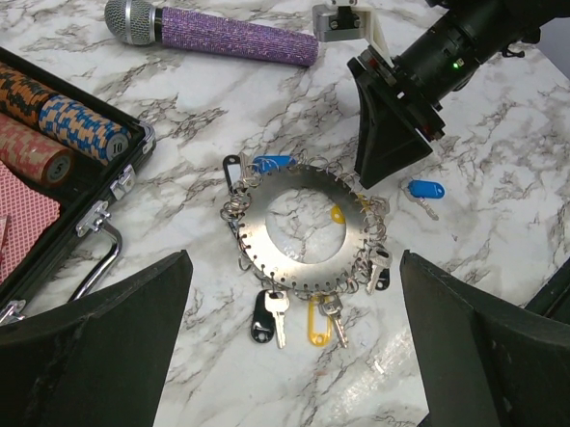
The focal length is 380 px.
If this photo were mirrored horizontally, which would appear on the right, the black-capped key @ (x=262, y=326) or the purple microphone?
Answer: The purple microphone
If the gripper must move away from the purple microphone, should it shift left or right in this view?
Answer: Right
If the photo were rotated 90 degrees counterclockwise, would the blue-capped key @ (x=427, y=190) appear above or below the black-capped key @ (x=262, y=326)?
Answer: Above
Which way would a fan aimed from the blue-tagged key @ (x=264, y=162) at the blue-capped key @ (x=427, y=190) push the air, right or left as seen by the camera?
Answer: Right
If the blue-tagged key @ (x=264, y=162) slid a bit rightward in the camera's view, would the room between it and the gripper become larger or smaller?
Answer: Smaller
